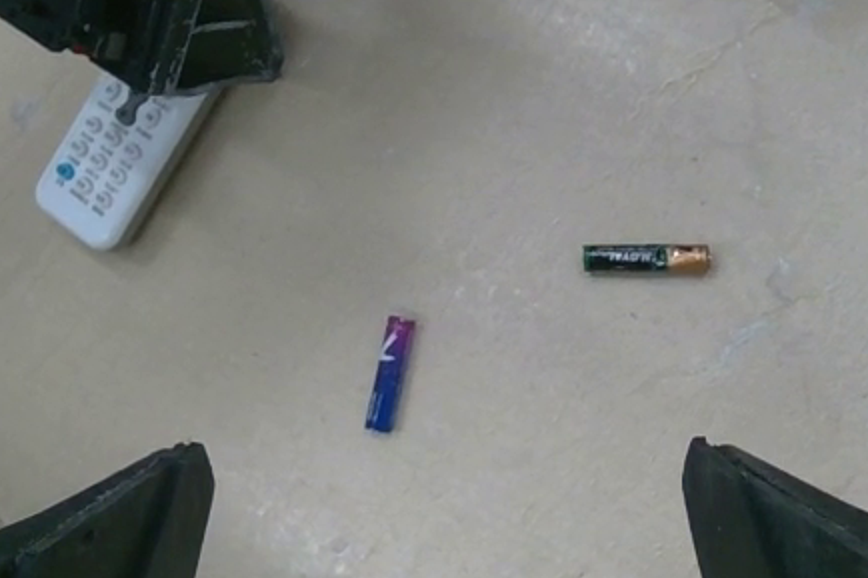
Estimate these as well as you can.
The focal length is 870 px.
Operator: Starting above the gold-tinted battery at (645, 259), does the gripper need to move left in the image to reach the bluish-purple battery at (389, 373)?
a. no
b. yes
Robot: b. yes
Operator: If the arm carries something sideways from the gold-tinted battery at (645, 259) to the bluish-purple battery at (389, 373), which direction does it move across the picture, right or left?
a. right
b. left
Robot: b. left
